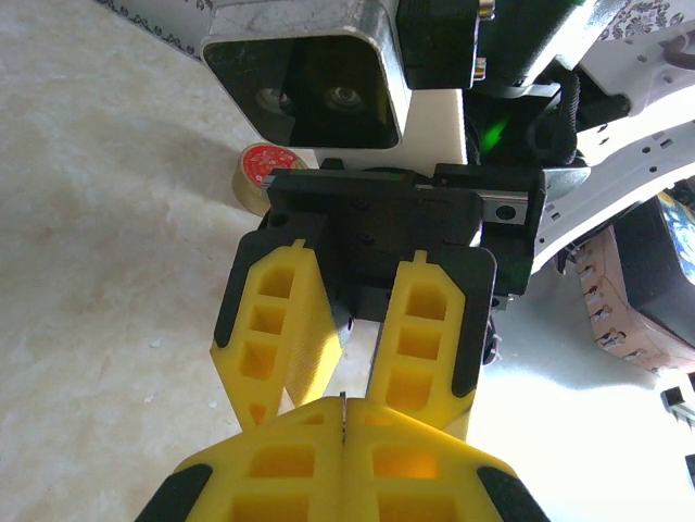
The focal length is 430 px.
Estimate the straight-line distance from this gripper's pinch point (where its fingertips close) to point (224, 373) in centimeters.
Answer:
4.4

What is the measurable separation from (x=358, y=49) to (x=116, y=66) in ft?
2.051

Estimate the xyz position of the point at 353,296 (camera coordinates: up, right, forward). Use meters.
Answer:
(-0.013, 0.005, 0.173)

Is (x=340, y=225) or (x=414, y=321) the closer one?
(x=414, y=321)

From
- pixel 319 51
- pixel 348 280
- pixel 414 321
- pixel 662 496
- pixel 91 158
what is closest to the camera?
pixel 319 51

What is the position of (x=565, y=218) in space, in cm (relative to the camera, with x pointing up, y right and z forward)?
(4.5, 21.8, 41.2)

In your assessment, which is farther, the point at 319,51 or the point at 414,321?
the point at 414,321

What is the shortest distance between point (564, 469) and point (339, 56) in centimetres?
60.5

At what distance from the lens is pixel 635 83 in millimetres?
244

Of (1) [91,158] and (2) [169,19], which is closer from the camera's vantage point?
(1) [91,158]

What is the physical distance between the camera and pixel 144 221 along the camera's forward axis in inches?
18.26

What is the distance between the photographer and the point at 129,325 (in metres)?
0.396

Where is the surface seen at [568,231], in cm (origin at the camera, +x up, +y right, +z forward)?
(3.2, 22.0, 40.9)

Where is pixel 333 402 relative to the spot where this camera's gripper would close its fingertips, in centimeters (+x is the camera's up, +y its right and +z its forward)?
(0.6, -0.2, -0.6)

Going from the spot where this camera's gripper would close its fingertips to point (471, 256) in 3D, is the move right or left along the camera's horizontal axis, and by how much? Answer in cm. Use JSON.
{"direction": "right", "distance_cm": 3.6}

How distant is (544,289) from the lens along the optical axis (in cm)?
73.6

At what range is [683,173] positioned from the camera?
14.23 inches

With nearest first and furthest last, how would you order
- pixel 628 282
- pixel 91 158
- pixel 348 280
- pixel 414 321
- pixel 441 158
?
pixel 414 321
pixel 441 158
pixel 348 280
pixel 91 158
pixel 628 282

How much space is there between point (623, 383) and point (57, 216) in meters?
0.826

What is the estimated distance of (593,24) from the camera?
0.171m

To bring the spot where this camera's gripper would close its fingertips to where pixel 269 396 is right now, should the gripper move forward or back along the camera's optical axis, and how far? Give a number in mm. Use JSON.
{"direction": "forward", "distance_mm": 22}

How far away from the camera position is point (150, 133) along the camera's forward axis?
21.20 inches

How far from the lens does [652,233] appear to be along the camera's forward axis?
674 millimetres

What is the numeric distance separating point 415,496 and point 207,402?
0.366m

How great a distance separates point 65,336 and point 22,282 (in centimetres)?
6.5

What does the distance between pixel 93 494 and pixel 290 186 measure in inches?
12.19

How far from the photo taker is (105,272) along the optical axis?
413 mm
